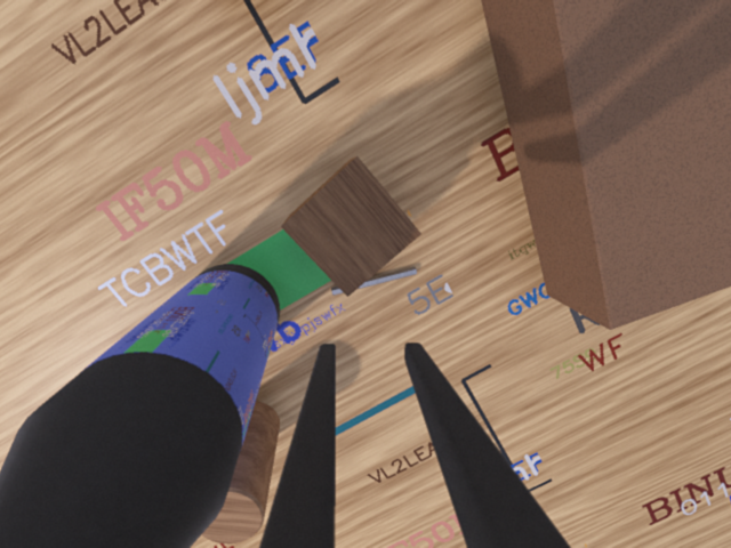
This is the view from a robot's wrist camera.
<question>the spot at pixel <664, 532> further than 74 centimeters from cam
(Y/N)</question>
<answer>N</answer>
<question>Of the block @ <351, 226> and the bottle @ <142, 428>, which one is farther from the camera?</question>
<answer>block</answer>
<question>How far are the box @ <656, 144> and the spot at pixel <571, 534> from each other in centimetres? No need to be exact. Just the number.</question>
<answer>29</answer>
<question>depth from camera for the cylinder @ <249, 481>
Answer in centimetres. No need to be exact. Just the number.</question>
<answer>17</answer>
<question>closest to cam between the box @ <656, 144> and the spot at pixel <592, 324>?</question>
<answer>box @ <656, 144></answer>
<question>What's the distance to the spot at pixel <195, 293> from the camera position in centimetres? No need to be exact. Just the number.</question>
<answer>15</answer>
<question>What is the true 3D distance from the spot at pixel <283, 152> to the block @ <351, 226> in centimetres? No need to be exact. Just the number.</question>
<answer>6</answer>
<question>Give me the depth of the spot at pixel <39, 24>. Answer in centimetres. No need to be exact. Just the number.</question>
<answer>16</answer>
